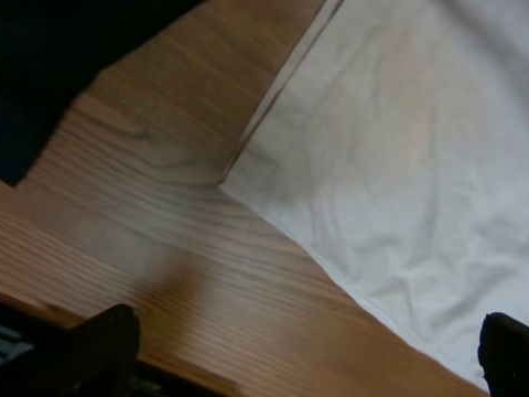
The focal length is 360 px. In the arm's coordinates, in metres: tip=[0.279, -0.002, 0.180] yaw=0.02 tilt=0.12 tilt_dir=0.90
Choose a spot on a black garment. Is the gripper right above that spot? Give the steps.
Black garment: pixel (38, 44)
Going straight down, the gripper lands at: (292, 155)
Offset right in the picture ≈ -0.153 m
Offset up in the picture ≈ 0.075 m
Picture right, in the arm's axes = (cos(yaw), sin(yaw)) = (cos(0.02), sin(0.02)) = (1.000, 0.020)
Picture up, in the arm's axes = (-sin(yaw), cos(yaw)) = (-0.020, 1.000)
Move = offset right × picture right + offset up × picture up = -0.153 × (1.000, 0.020) + 0.075 × (-0.020, 1.000) = (-0.154, 0.072) m
Target = tip + move = (0.279, -0.002) + (-0.154, 0.072) = (0.125, 0.070) m
Distance to move = √((-0.154)² + 0.072²) = 0.170 m
Lined up (within 0.02 m)? 0.170 ≥ 0.02, so no
